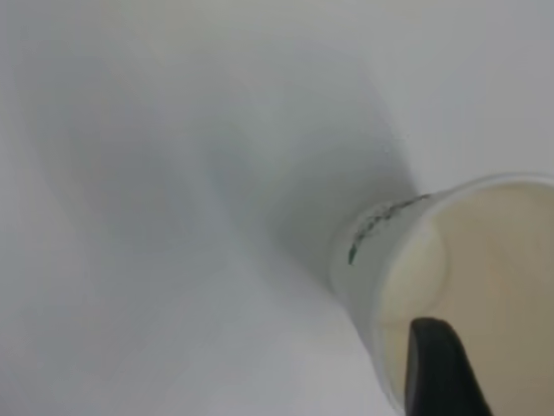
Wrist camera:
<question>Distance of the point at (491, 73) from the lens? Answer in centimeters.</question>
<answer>Approximately 32.7 centimeters</answer>
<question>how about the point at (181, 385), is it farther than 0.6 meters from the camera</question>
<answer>No</answer>
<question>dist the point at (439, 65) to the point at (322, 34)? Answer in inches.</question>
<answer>Approximately 2.6 inches</answer>
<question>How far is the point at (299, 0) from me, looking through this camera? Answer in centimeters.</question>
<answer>Approximately 30.4 centimeters</answer>
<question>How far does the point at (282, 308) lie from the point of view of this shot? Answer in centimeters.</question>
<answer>Approximately 31.8 centimeters</answer>
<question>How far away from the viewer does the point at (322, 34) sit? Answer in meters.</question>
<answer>Approximately 0.308 meters</answer>
